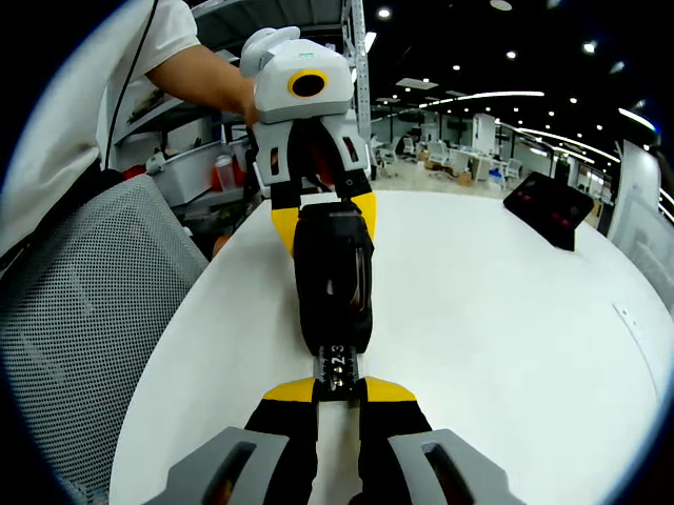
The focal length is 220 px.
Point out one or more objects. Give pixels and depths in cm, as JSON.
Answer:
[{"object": "case", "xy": [332, 271], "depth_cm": 12.7}]

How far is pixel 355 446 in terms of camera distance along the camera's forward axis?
0.305 feet

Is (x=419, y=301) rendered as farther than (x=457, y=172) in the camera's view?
No

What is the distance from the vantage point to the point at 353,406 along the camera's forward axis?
11.4cm

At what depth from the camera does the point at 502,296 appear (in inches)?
6.98

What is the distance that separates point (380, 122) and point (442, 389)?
603.8cm

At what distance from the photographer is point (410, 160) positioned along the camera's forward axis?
180.01 inches

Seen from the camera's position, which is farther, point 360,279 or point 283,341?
point 283,341

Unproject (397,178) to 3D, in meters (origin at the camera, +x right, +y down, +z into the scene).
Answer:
(0.961, -1.479, 3.413)

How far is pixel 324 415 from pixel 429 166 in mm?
4739

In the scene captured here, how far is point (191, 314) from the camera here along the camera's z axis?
0.186 m

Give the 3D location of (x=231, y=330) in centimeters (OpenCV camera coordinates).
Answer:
(-9.2, 5.4, 16.9)

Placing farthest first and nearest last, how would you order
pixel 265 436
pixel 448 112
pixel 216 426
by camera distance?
pixel 448 112 → pixel 216 426 → pixel 265 436

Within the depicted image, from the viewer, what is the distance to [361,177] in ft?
0.569

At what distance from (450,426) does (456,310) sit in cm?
10.2

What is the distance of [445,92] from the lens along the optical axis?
3793mm

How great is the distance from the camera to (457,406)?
0.339 feet

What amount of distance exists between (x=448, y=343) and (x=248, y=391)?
0.145 metres
